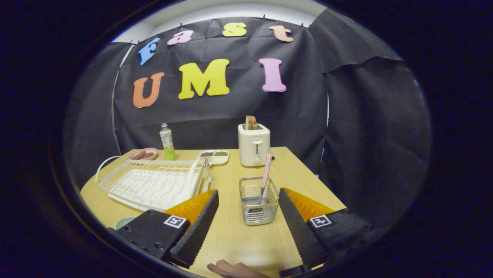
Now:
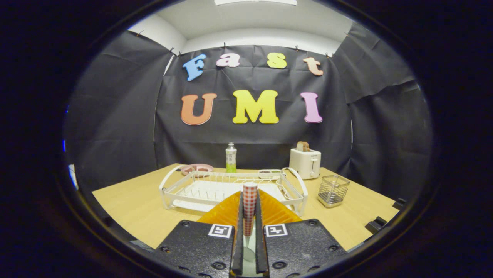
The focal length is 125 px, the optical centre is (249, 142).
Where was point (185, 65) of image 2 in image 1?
[139, 52]
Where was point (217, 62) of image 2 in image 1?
[168, 41]
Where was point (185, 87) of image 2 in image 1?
[138, 72]
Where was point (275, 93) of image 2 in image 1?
[226, 61]
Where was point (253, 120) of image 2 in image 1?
[200, 93]
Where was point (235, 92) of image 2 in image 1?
[181, 67]
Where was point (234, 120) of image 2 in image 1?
[180, 96]
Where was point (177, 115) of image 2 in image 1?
[130, 100]
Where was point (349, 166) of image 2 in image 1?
[323, 146]
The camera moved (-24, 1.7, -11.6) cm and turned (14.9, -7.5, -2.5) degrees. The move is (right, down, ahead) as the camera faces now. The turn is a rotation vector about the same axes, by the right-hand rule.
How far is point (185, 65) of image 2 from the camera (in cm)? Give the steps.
In image 1: (139, 52)
Lens distortion: too large to triangulate
Depth ≈ 86.1 cm
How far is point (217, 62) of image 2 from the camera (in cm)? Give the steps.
In image 1: (168, 41)
Lens distortion: too large to triangulate
Depth ≈ 88.5 cm
